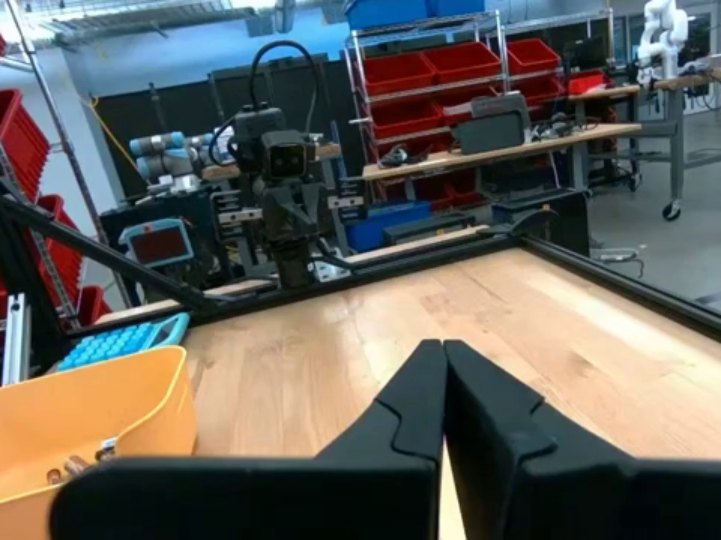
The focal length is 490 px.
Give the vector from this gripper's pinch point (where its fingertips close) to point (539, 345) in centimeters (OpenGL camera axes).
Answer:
(15.4, -5.4, -35.2)

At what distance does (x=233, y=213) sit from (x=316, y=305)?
0.184m

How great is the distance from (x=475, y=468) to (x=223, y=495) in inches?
2.00

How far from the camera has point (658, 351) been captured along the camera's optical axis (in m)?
0.406

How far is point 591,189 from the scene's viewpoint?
380.3 centimetres

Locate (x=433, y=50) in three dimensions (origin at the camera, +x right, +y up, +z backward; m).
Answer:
(0.475, 1.422, -3.140)

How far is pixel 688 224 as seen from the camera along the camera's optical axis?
9.052 ft

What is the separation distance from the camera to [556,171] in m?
2.902

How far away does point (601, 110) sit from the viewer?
318.8cm

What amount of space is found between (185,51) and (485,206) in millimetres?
2518

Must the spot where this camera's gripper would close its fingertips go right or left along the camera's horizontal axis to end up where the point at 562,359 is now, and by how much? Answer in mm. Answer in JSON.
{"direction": "right", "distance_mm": 164}

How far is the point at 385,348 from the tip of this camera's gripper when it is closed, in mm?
419

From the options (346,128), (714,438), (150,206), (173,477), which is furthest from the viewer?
(346,128)

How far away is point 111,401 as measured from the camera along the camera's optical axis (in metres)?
0.440

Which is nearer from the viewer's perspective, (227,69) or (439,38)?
(439,38)

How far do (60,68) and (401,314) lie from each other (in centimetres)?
386.7

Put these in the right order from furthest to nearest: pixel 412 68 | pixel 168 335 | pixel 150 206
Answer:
pixel 412 68
pixel 150 206
pixel 168 335

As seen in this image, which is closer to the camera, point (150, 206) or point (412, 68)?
point (150, 206)

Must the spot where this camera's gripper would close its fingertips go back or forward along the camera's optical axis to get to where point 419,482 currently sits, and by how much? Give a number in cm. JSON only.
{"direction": "back", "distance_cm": 7.2}

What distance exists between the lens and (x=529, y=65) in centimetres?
317.1

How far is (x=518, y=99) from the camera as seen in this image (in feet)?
8.420

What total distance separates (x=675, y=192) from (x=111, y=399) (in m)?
3.254

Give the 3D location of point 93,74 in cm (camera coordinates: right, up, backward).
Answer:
(-189.6, 140.0, -364.7)

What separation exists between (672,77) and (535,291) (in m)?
2.822

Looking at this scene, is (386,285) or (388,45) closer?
(386,285)

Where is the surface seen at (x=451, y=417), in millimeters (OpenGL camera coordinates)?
(17, -27, -88)

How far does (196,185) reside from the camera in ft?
7.413
